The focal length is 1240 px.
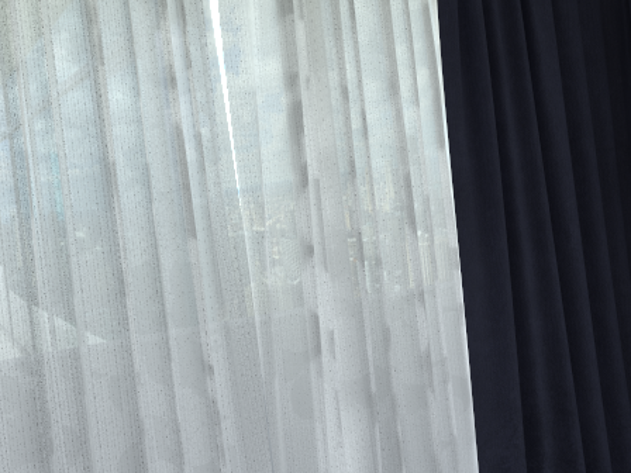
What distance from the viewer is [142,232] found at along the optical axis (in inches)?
121

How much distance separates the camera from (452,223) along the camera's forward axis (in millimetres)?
3960

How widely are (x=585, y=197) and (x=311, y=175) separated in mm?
1437

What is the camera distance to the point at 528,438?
422cm

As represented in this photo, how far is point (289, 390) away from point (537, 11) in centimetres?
177

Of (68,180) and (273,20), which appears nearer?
(68,180)

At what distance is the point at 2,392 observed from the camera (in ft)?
9.16

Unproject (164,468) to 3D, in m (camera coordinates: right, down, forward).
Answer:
(-0.37, 0.57, 3.08)

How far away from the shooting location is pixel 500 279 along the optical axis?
13.4 feet

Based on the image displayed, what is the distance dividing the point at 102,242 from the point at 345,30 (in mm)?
1141

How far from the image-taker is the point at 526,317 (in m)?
4.20

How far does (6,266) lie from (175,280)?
0.49 m

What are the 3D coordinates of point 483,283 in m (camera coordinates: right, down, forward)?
(0.55, 0.15, 4.08)

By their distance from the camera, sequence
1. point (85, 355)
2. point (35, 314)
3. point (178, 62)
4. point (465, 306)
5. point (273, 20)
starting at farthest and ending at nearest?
point (465, 306)
point (273, 20)
point (178, 62)
point (85, 355)
point (35, 314)

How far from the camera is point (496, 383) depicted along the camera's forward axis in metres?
4.06

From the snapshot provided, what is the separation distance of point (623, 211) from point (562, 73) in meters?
0.63

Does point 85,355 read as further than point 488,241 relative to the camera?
No

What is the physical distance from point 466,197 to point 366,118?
0.47 meters

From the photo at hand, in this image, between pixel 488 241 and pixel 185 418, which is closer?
pixel 185 418

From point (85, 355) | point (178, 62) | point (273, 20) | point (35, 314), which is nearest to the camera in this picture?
point (35, 314)

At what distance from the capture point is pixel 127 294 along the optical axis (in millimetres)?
2967

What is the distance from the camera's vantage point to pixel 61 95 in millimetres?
2981

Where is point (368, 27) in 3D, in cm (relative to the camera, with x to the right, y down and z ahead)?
(16, -64, 378)
